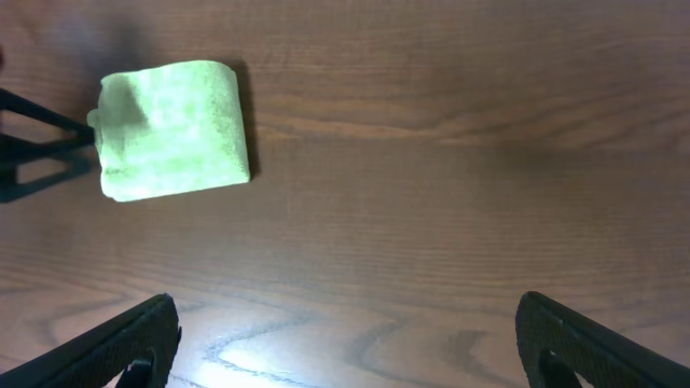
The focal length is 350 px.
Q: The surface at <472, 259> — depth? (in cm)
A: 33.1 centimetres
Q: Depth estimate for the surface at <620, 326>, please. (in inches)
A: 12.1 inches
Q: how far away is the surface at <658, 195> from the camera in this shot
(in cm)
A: 32.3 centimetres
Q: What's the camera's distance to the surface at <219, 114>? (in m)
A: 0.348 metres
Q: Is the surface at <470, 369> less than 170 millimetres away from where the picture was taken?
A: no
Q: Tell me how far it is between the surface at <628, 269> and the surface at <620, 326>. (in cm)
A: 5.0 centimetres
